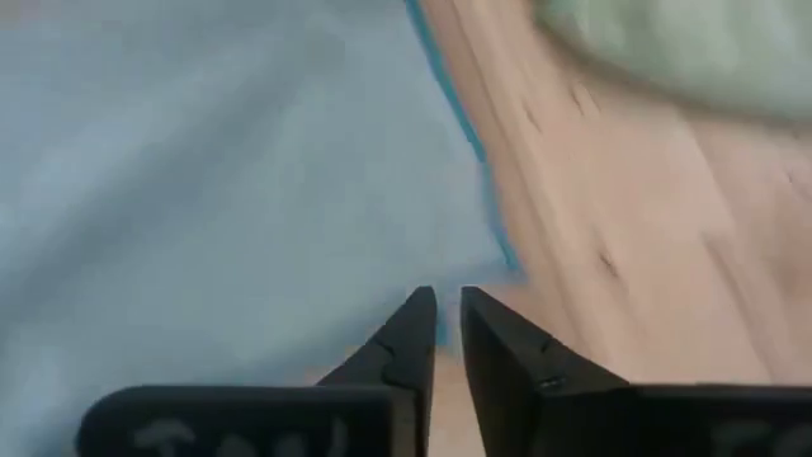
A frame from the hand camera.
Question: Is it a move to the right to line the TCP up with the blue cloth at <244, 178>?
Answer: no

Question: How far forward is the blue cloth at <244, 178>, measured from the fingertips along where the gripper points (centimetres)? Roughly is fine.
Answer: 7

